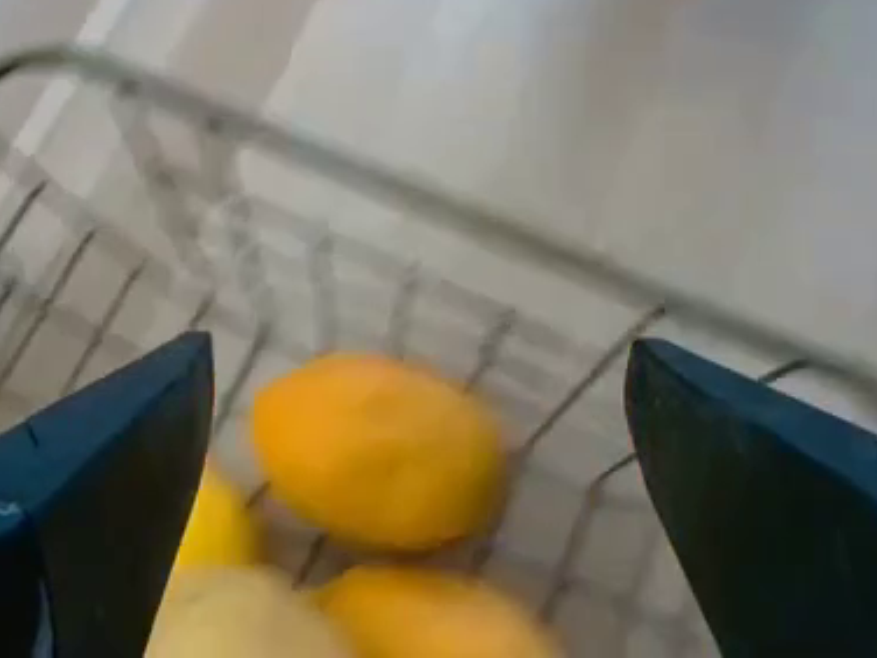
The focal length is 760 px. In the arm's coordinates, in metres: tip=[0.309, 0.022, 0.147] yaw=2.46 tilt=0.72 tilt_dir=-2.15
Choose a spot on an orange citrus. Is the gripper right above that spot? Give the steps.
Orange citrus: at (376, 449)
Spot straight below the gripper: (408, 454)
Offset right in the image ≈ -0.009 m
Offset up in the image ≈ 0.002 m
Image right, in the arm's axes = (cos(yaw), sin(yaw)) = (cos(2.46), sin(2.46)) = (-0.777, 0.630)
Image up, in the arm's axes = (-sin(yaw), cos(yaw)) = (-0.630, -0.777)
Move = offset right × image right + offset up × image up = -0.009 × (-0.777, 0.630) + 0.002 × (-0.630, -0.777) = (0.006, -0.007) m
Goal = tip + move = (0.309, 0.022) + (0.006, -0.007) = (0.315, 0.015) m
Length of the move = √(0.006² + (-0.007)²) = 0.009 m
Lined up (within 0.02 m)? 0.009 < 0.02, so yes
